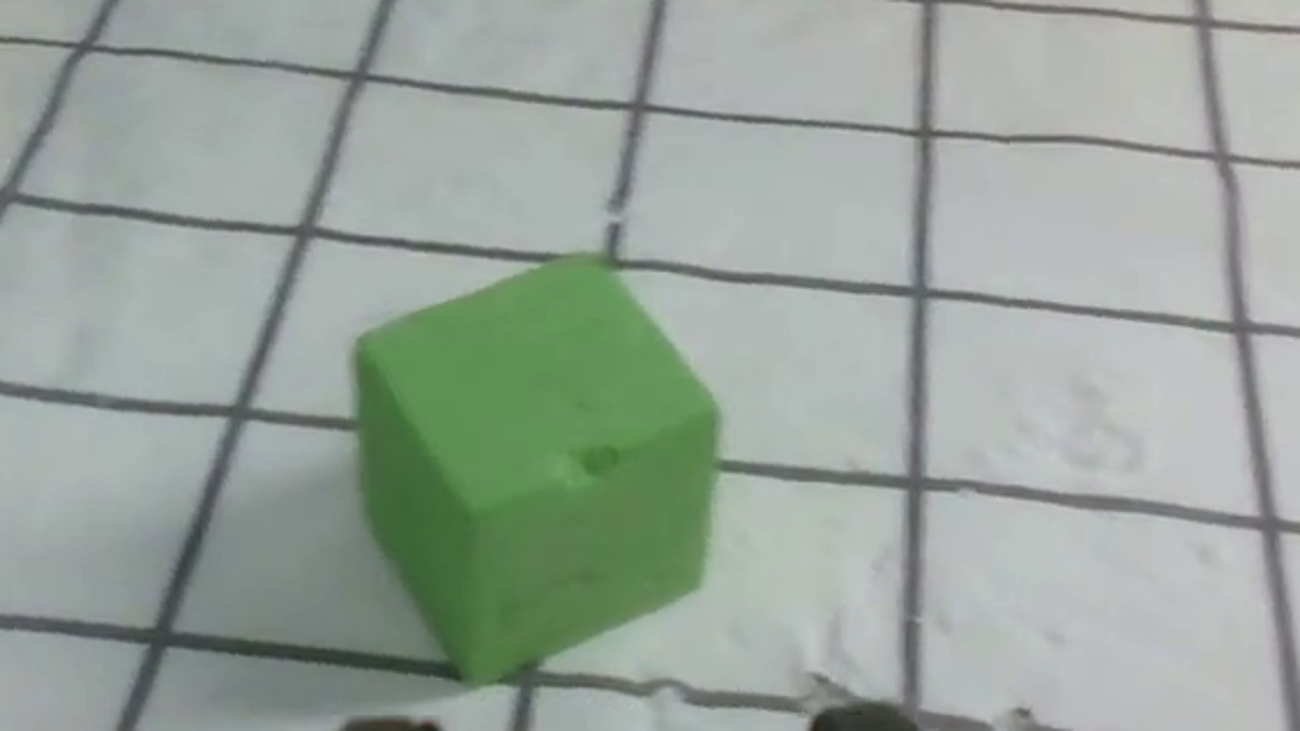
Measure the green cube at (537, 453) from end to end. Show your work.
True span ≈ 4.5 cm
Opposite edges: (468, 296), (613, 626)
Span in the image = √((613 - 468)² + (626 - 296)²) = 360 px
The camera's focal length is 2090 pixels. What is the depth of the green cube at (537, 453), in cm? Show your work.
Depth = focal length · true span / span in the image = 2090 · 4.5 / 360 = 26.1 cm
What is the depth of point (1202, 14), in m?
0.369
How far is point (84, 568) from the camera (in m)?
0.273
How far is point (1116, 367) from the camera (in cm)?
30.4
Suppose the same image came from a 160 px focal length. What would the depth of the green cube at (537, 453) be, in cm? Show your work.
Depth = focal length · true span / span in the image = 160 · 4.5 / 360 = 2.0 cm
